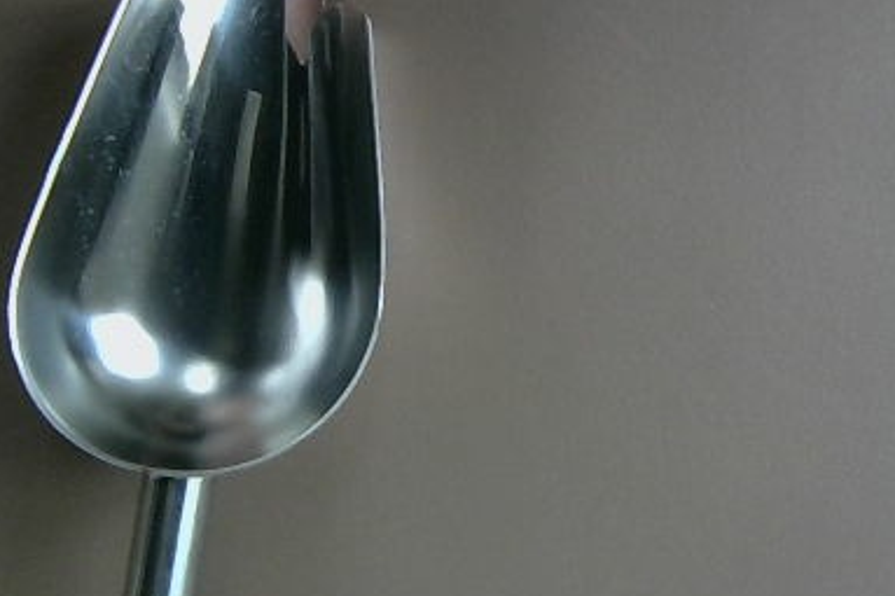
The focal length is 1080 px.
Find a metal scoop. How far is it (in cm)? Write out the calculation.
Pixel: (197, 286)
Edge pixels: (9, 330), (301, 437)
Size in the image = √((301 − 9)² + (437 − 330)²) = 311 px
Actual size ≈ 8.0 cm
Distance from the camera = focal length × actual size ÷ size in the image = 1080 × 8.0 ÷ 311 = 27.8 cm
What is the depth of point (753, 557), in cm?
34.5
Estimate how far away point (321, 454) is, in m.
0.333
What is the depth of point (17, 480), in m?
0.325
